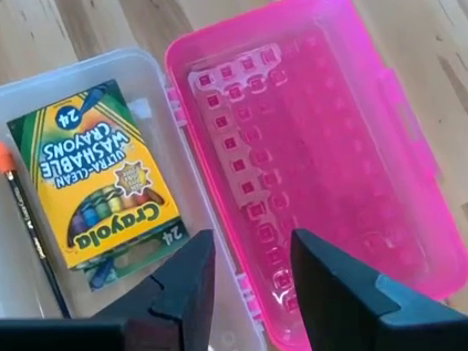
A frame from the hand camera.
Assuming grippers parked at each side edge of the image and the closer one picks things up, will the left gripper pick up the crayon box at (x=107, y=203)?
yes
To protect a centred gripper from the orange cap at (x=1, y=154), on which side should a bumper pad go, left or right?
left
